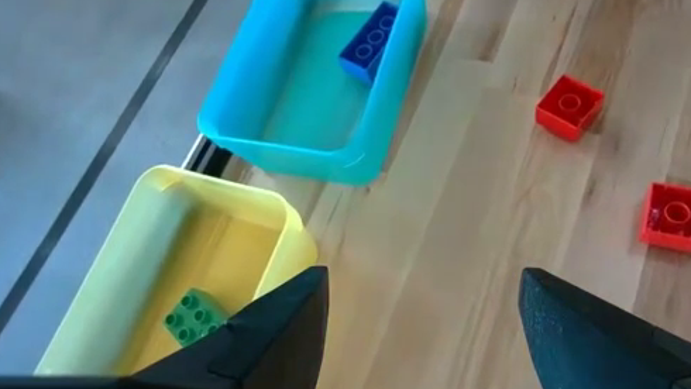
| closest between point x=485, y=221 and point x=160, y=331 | point x=485, y=221 |
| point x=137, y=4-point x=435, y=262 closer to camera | point x=435, y=262 |
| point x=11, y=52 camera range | 231.9 cm |
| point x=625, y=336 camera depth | 6.8 cm |
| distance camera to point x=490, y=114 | 33.0 cm |
